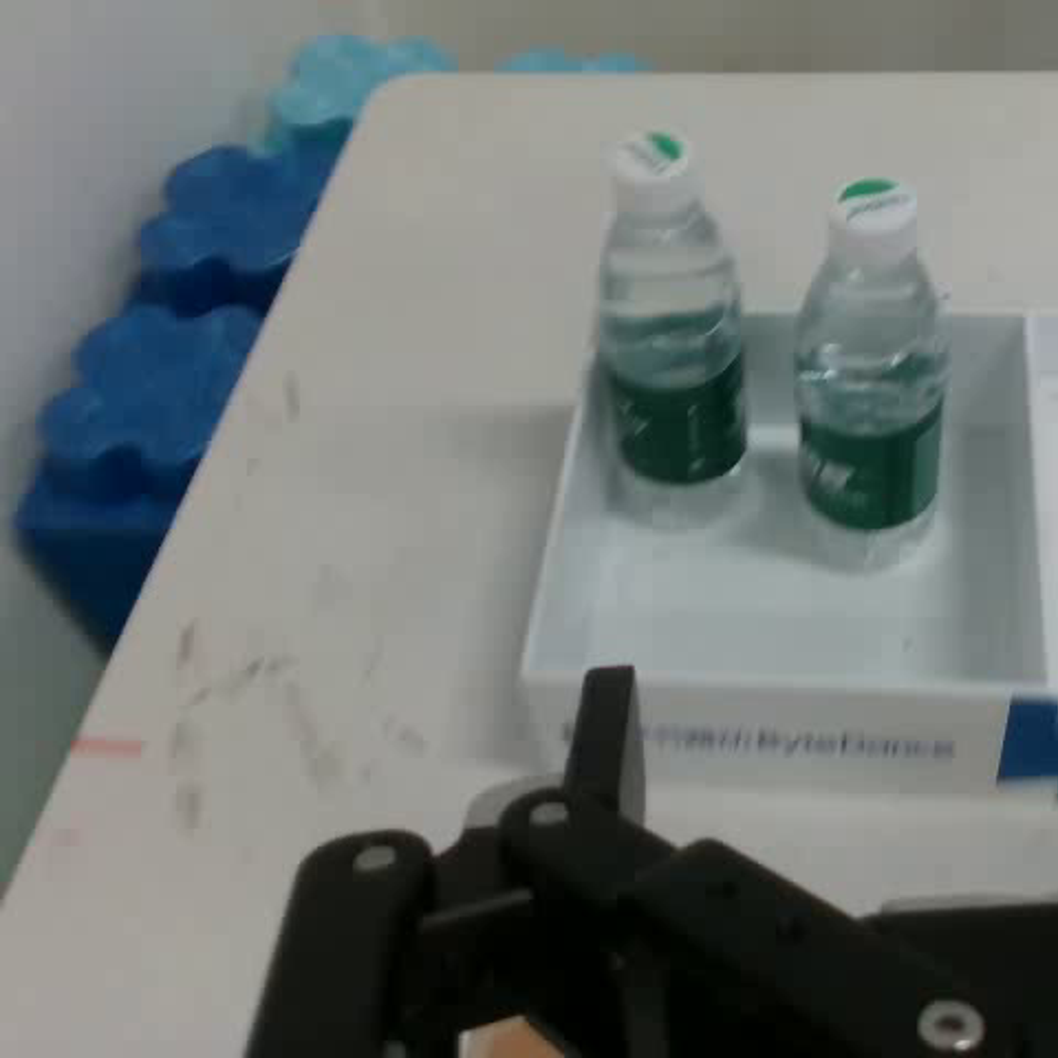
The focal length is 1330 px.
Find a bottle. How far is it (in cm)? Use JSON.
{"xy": [873, 336], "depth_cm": 48.9}
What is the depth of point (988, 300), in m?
0.70
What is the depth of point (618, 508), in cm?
62.4
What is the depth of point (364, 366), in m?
0.71
